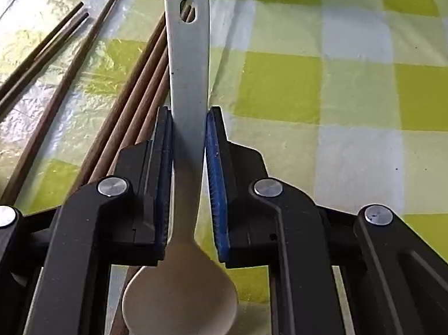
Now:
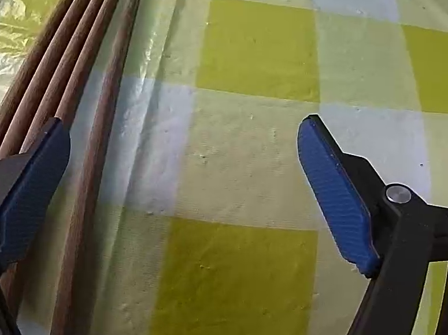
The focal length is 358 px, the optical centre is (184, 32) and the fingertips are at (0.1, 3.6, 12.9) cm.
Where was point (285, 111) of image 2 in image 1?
[294, 130]
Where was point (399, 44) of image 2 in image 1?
[390, 79]
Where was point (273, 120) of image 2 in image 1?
[285, 136]
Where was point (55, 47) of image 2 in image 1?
[137, 92]
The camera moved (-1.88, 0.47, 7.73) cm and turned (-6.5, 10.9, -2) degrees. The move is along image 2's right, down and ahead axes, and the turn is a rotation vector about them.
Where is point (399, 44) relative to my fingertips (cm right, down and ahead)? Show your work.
Same point in image 1: (390, 79)
Lens distortion: significant, but it mostly cancels in the depth
Corrected for the turn = (390, 79) rotated by (6.5, -10.9, 2) degrees = (305, 41)
Shift in x = 305 − 399 = -94 px
Pixels from centre = 305 − 184 = 121 px
Depth = (focal length × move right − pixels from centre × move ahead) / shift = (358 × (-1.88) − 121 × 7.73) / (-94) = (-673.04 − 935.33) / (-94) = -1608.37 / (-94) = 17.1 cm
Right of the camera ≈ 11.8 cm
Down from the camera ≈ 0.7 cm
From the fingertips = (right, down, depth) − fingertips = (11.8, 0.7, 17.1) − (0.1, 3.6, 12.9) = (11.7, -2.9, 4.2) cm
Between the fingers? no
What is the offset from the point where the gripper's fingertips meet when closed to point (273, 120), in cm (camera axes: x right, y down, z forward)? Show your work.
Same point in image 1: (285, 136)
Lens distortion: small
Corrected for the turn = (285, 136) rotated by (6.5, -10.9, 2) degrees = (210, 93)
Shift in x = 210 − 273 = -63 px
Pixels from centre = 210 − 184 = 26 px
Depth = (focal length × move right − pixels from centre × move ahead) / shift = (358 × (-1.88) − 26 × 7.73) / (-63) = (-673.04 − 200.98) / (-63) = -874.02 / (-63) = 13.9 cm
Right of the camera ≈ 3.6 cm
Down from the camera ≈ 3.6 cm
From the fingertips = (right, down, depth) − fingertips = (3.6, 3.6, 13.9) − (0.1, 3.6, 12.9) = (3.5, 0.0, 1.0) cm
Between the fingers? maybe
